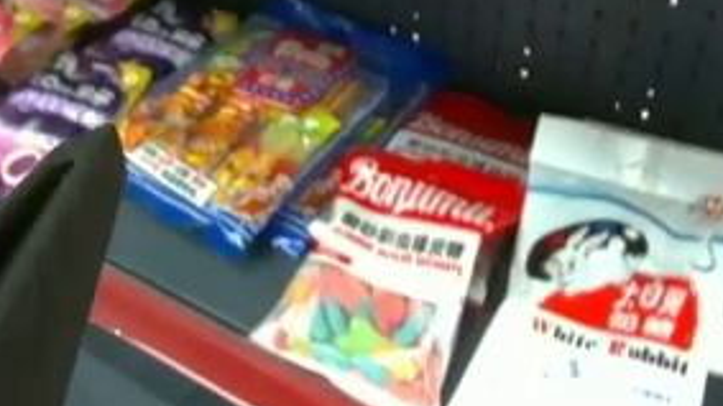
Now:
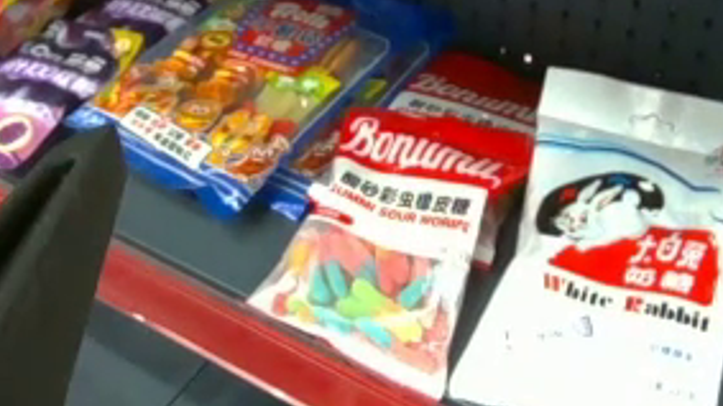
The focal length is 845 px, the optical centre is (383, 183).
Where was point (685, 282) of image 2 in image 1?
[666, 327]
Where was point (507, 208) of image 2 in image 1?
[499, 251]
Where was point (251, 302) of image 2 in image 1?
[253, 337]
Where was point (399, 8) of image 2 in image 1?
[398, 49]
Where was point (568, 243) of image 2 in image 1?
[556, 288]
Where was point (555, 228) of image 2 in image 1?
[545, 273]
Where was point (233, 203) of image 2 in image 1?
[238, 240]
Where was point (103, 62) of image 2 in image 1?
[111, 95]
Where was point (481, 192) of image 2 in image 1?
[475, 236]
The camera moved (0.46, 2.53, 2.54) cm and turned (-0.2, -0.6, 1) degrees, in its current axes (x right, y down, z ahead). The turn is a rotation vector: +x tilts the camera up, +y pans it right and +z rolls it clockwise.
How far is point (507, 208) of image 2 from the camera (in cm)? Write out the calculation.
In image 1: (499, 251)
Lens distortion: small
With the camera's turn undone = (499, 251) rotated by (0.2, 0.6, -1) degrees = (509, 246)
Disparity in y = 246 - 208 = 38 px
Pixels from centre = 246 - 183 = 63 px
Depth = (focal length * move down - pixels from centre * move ahead) / disparity = (845 * 2.53 - 63 * 2.54) / 38 = (2137.85 - 160.02) / 38 = 1977.83 / 38 = 52.0 cm
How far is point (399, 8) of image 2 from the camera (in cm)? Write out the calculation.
In image 1: (398, 49)
Lens distortion: small
With the camera's turn undone = (398, 49) rotated by (0.2, 0.6, -1) degrees = (404, 46)
Disparity in y = 46 - 8 = 38 px
Pixels from centre = 46 - 183 = -137 px
Depth = (focal length * move down - pixels from centre * move ahead) / disparity = (845 * 2.53 - (-137) * 2.54) / 38 = (2137.85 - (-347.98)) / 38 = 2485.83 / 38 = 65.4 cm
